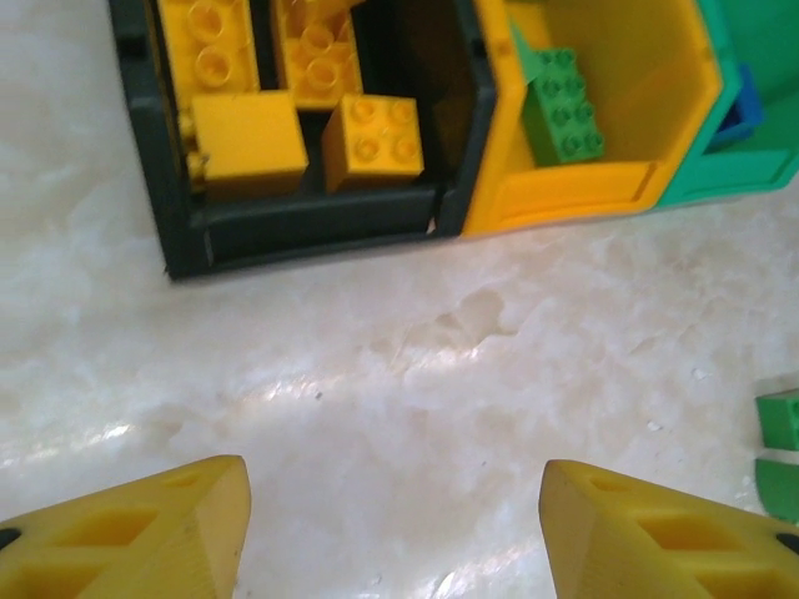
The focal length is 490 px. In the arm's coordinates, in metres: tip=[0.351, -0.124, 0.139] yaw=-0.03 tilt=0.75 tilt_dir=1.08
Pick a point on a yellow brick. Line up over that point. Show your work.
Yellow brick: at (206, 31)
Going straight down, the gripper lands at: (279, 439)
Error right in the picture ≈ -0.043 m
Error up in the picture ≈ 0.157 m
Picture right, in the arm's axes = (cos(yaw), sin(yaw)) = (cos(-0.03), sin(-0.03)) = (1.000, -0.030)
Picture up, in the arm's axes = (-sin(yaw), cos(yaw)) = (0.030, 1.000)
Move = error right · picture right + error up · picture up = -0.043 · (1.000, -0.030) + 0.157 · (0.030, 1.000) = (-0.038, 0.158) m
Goal = tip + move = (0.351, -0.124) + (-0.038, 0.158) = (0.313, 0.034) m
Length of the move = √((-0.038)² + 0.158²) = 0.163 m
Lined up to begin with (within 0.02 m)? 0.163 ≥ 0.02, so no
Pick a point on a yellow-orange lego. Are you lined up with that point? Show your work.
Yellow-orange lego: at (370, 137)
Going straight down, the gripper lands at: (279, 439)
Error right in the picture ≈ 0.021 m
Error up in the picture ≈ 0.117 m
Picture right, in the arm's axes = (cos(yaw), sin(yaw)) = (cos(-0.03), sin(-0.03)) = (1.000, -0.030)
Picture up, in the arm's axes = (-sin(yaw), cos(yaw)) = (0.030, 1.000)
Move = error right · picture right + error up · picture up = 0.021 · (1.000, -0.030) + 0.117 · (0.030, 1.000) = (0.025, 0.116) m
Goal = tip + move = (0.351, -0.124) + (0.025, 0.116) = (0.376, -0.008) m
Length of the move = √(0.025² + 0.116²) = 0.119 m
Lined up (within 0.02 m)? 0.119 ≥ 0.02, so no
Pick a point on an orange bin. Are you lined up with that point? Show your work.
Orange bin: at (647, 65)
Going straight down, the gripper lands at: (279, 439)
Error right in the picture ≈ 0.159 m
Error up in the picture ≈ 0.180 m
Picture right, in the arm's axes = (cos(yaw), sin(yaw)) = (cos(-0.03), sin(-0.03)) = (1.000, -0.030)
Picture up, in the arm's axes = (-sin(yaw), cos(yaw)) = (0.030, 1.000)
Move = error right · picture right + error up · picture up = 0.159 · (1.000, -0.030) + 0.180 · (0.030, 1.000) = (0.164, 0.175) m
Goal = tip + move = (0.351, -0.124) + (0.164, 0.175) = (0.515, 0.051) m
Length of the move = √(0.164² + 0.175²) = 0.240 m
Lined up (within 0.02 m)? 0.240 ≥ 0.02, so no
